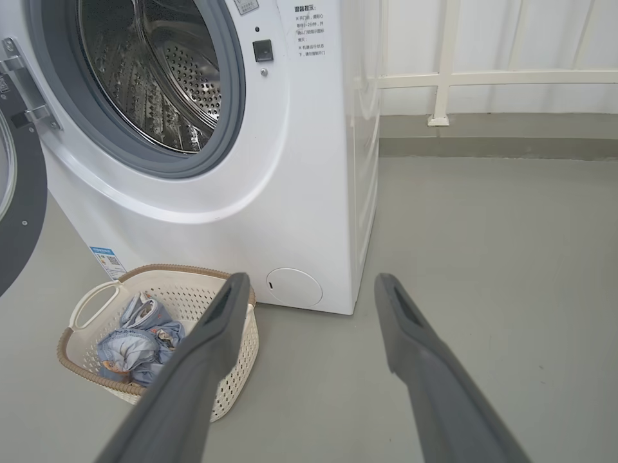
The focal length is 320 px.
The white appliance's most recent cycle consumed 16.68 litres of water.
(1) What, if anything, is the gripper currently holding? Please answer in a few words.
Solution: Nothing; it is empty.
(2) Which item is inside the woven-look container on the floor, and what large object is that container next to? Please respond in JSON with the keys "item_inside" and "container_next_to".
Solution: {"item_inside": "blue fabric", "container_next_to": "washing machine"}
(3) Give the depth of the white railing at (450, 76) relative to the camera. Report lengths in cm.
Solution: 104.0 centimetres
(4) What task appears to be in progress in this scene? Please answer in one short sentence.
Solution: The robot appears to be doing laundry, moving clothes between a basket and a washing machine.
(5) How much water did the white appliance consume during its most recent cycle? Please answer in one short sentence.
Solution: The white appliance consumed 16.68 litres of water during its most recent cycle.
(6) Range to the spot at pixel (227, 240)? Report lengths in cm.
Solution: 54.4 centimetres
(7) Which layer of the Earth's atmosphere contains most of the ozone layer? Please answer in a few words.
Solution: The stratosphere.
